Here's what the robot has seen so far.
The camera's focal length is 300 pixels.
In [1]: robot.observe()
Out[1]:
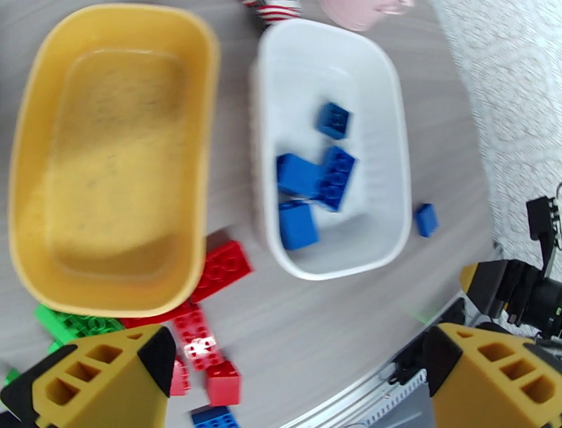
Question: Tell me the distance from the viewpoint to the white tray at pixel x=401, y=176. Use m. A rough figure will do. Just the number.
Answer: 0.30

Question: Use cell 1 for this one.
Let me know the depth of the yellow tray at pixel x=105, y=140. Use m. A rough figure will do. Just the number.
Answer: 0.22

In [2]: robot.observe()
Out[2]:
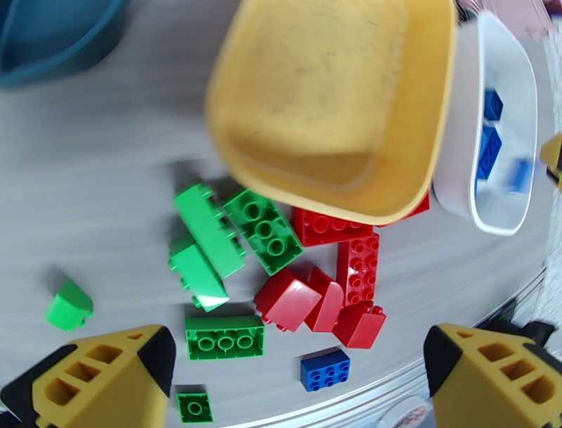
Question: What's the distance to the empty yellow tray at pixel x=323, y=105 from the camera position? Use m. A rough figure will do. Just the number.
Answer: 0.23

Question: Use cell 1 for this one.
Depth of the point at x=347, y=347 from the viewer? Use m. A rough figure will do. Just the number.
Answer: 0.35

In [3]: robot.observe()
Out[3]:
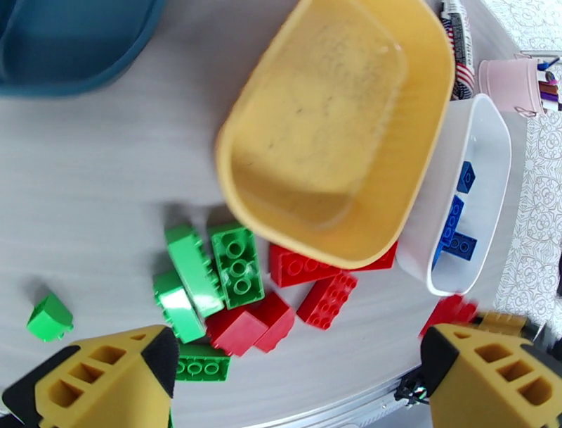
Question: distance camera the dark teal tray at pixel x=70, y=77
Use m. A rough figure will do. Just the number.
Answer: 0.14

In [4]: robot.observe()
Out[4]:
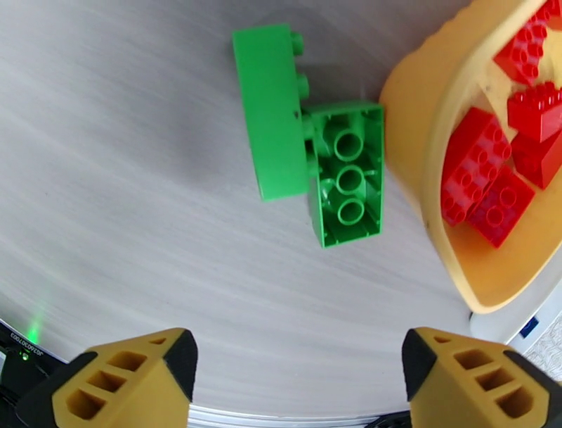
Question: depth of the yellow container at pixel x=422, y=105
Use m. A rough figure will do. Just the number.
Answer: 0.09

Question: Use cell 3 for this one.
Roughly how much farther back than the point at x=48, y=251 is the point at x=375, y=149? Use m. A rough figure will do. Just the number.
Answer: 0.12

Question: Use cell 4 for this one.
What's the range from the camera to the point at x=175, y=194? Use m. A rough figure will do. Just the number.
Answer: 0.14

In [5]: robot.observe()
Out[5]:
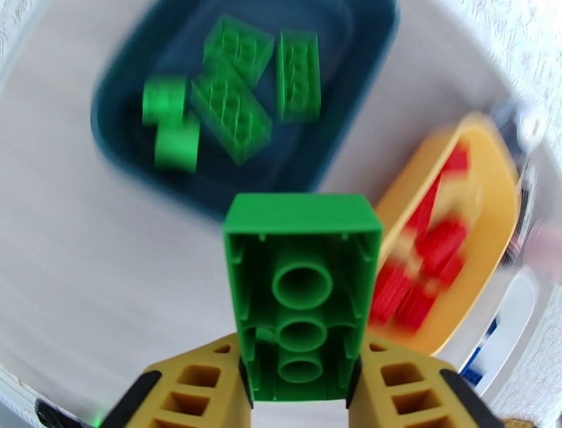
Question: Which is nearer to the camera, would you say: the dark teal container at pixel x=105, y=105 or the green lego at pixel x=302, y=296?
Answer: green lego

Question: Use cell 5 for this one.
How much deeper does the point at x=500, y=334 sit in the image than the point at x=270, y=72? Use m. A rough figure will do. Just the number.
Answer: 0.13

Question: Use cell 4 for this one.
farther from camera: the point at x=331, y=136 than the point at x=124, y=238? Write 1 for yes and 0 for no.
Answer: 0

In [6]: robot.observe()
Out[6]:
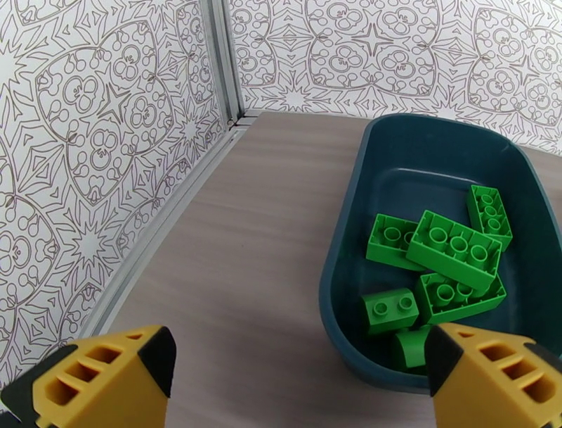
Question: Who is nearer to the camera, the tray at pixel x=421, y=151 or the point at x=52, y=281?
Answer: point at x=52, y=281

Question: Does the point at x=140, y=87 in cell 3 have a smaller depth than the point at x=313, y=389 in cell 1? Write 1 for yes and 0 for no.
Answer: 1

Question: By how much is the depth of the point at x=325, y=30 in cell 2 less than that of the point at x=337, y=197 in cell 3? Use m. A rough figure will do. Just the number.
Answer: 0.06

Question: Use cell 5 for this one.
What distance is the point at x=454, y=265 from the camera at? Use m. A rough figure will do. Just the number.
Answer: 0.29

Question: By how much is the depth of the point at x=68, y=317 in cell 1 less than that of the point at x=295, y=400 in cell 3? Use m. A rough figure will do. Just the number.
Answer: 0.13

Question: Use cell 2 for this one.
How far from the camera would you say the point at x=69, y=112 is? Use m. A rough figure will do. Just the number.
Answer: 0.16

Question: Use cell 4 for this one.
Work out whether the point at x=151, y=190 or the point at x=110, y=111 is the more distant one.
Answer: point at x=151, y=190

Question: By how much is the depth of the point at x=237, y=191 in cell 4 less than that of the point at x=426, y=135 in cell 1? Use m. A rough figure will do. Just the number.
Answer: 0.28

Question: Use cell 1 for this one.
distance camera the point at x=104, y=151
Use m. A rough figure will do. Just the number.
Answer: 0.22

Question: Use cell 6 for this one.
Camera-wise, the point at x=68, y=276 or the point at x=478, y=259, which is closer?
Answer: point at x=478, y=259

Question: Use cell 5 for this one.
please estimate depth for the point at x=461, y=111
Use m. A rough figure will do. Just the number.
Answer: 0.31

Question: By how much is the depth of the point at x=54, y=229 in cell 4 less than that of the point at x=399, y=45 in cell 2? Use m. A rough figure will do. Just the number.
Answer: 0.12

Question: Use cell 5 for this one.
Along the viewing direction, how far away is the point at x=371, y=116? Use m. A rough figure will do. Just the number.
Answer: 0.27

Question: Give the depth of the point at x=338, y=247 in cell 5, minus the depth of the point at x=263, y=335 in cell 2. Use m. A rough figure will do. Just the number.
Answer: -0.15

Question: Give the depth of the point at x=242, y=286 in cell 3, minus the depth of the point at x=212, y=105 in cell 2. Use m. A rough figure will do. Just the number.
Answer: 0.09

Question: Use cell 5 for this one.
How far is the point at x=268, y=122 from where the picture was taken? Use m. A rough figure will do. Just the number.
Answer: 0.24

